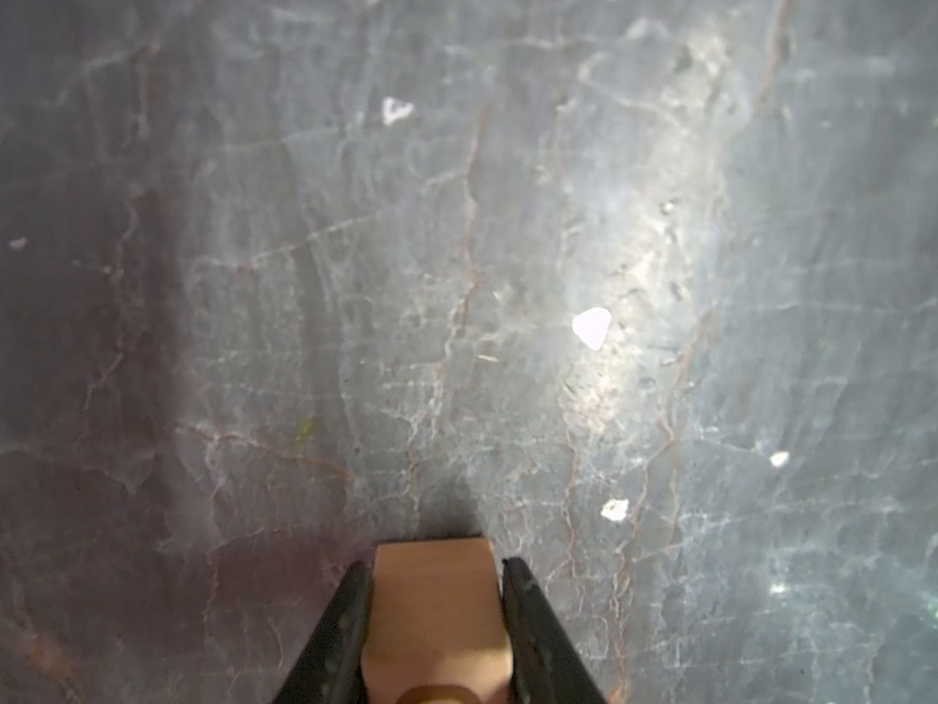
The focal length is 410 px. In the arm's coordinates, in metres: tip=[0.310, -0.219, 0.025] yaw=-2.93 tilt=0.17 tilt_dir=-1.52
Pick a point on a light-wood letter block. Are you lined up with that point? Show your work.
Light-wood letter block: at (436, 611)
Going straight down, the gripper lands at: (437, 580)
Error right in the picture ≈ -0.001 m
Error up in the picture ≈ 0.002 m
Picture right, in the arm's axes = (cos(yaw), sin(yaw)) = (cos(-2.93), sin(-2.93)) = (-0.978, -0.210)
Picture up, in the arm's axes = (-sin(yaw), cos(yaw)) = (0.210, -0.978)
Move = error right × picture right + error up × picture up = -0.001 × (-0.978, -0.210) + 0.002 × (0.210, -0.978) = (0.001, -0.002) m
Goal = tip + move = (0.310, -0.219) + (0.001, -0.002) = (0.311, -0.221) m
Length of the move = √(0.001² + (-0.002)²) = 0.002 m
Lined up (within 0.02 m)? 0.002 < 0.02, so yes
